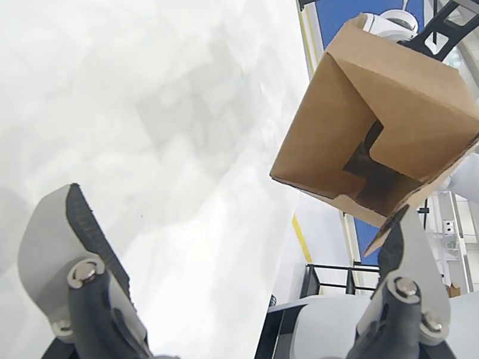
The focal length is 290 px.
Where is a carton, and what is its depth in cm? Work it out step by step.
Location: (384, 121)
Endpoints: (310, 81), (439, 183)
Apparent size = √((439 - 310)² + (183 - 81)²) = 164 px
Actual size ≈ 8.2 cm
Distance = focal length · actual size / apparent size = 290 · 8.2 / 164 = 14.5 cm
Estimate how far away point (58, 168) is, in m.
0.153
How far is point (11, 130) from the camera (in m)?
0.132
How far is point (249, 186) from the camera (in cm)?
37.9
